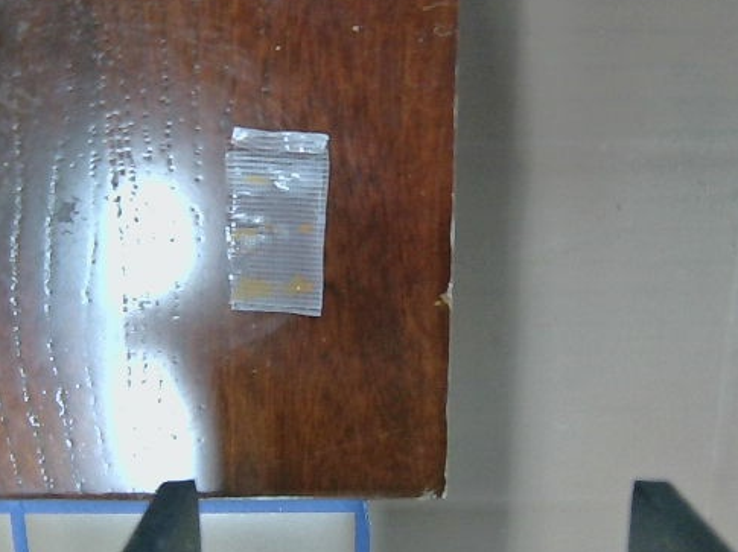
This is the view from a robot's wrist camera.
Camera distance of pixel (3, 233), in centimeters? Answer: 22.9 centimeters.
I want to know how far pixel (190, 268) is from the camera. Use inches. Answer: 9.2 inches.
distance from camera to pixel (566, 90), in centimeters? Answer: 42.5 centimeters.
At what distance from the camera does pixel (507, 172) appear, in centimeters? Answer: 43.6 centimeters.
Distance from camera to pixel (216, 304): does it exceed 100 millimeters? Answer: Yes.
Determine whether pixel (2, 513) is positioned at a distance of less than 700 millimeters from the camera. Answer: Yes.
